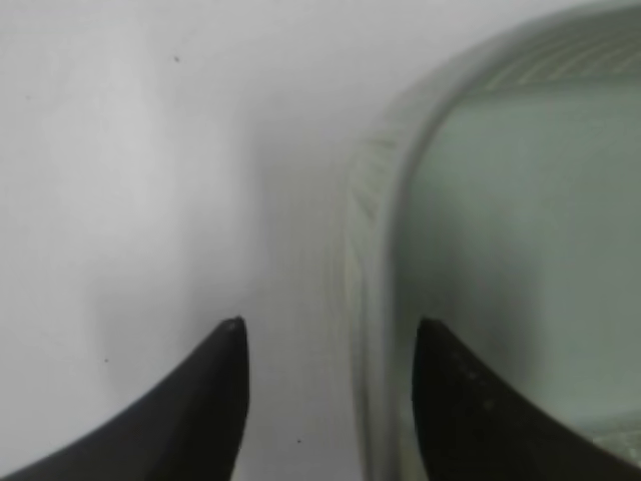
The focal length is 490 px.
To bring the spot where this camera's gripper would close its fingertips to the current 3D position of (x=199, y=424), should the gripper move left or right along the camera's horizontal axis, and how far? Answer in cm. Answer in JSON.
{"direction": "left", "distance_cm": 2.2}

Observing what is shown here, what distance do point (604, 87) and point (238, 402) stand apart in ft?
0.45

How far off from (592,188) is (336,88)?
87 mm

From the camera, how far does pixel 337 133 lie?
0.15 m

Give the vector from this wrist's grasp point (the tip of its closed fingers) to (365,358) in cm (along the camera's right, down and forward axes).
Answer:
(1.2, 1.1, 4.4)

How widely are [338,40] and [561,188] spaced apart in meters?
0.08

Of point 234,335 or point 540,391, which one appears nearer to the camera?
point 234,335

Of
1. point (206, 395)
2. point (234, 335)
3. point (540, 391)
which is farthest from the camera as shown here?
point (540, 391)

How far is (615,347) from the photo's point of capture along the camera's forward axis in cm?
17.1

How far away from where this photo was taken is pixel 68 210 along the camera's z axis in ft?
0.47

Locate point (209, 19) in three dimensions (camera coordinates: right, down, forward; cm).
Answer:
(-3.1, -5.7, 13.6)

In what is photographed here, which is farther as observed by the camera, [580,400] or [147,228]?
[580,400]

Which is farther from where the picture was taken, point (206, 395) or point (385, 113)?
point (385, 113)

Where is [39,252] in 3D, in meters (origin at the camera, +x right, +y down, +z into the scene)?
(-0.082, 0.007, 0.143)

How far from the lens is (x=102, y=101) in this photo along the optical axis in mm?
137

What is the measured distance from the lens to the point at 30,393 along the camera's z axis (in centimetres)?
15.2

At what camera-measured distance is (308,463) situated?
0.555 feet

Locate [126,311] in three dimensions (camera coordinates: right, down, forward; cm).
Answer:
(-6.0, 2.6, 15.0)

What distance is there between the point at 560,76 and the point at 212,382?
0.13 meters

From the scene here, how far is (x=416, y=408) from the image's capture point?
11.6 centimetres

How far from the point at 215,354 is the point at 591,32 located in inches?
5.62

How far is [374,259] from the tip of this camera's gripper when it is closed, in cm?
4.5

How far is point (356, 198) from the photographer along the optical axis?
15.4 centimetres

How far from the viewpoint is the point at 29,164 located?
138mm

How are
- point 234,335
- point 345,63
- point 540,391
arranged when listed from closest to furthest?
point 234,335 < point 345,63 < point 540,391

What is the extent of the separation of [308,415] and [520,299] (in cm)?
8.0

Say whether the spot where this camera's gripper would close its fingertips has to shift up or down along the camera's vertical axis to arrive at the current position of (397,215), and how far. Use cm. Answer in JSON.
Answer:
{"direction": "up", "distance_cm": 3.6}
